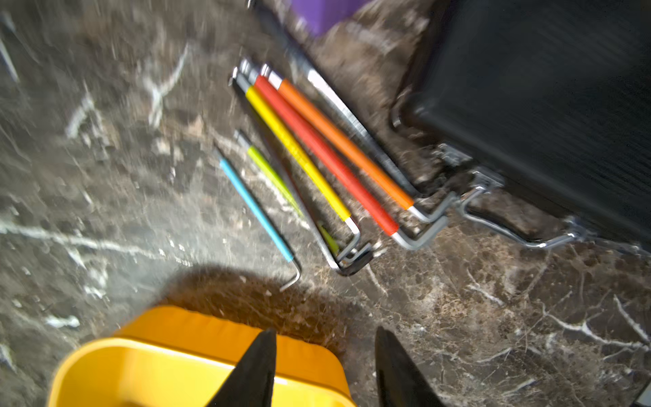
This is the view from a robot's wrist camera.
> What margin of depth does the spot at column 181, row 297 have over the spot at column 500, row 135 in cm? Digits only.
7.1
> As seen in the photo, which lies farther from the camera: the spot at column 545, row 52 or the spot at column 494, row 376?
spot at column 494, row 376
> How far into the scene is the spot at column 572, row 257, counting from the camera in cm? Digits only.
24.9
> How far apart, point to point, are the spot at column 494, row 376 and the spot at column 545, row 52 in cm? Digits only.
30.7
> How far away does the spot at column 75, row 348 sit from the point where this was shot in cm? Digits only.
23.4
> depth from camera for the spot at column 134, row 253
[cm] Digits only.
22.4
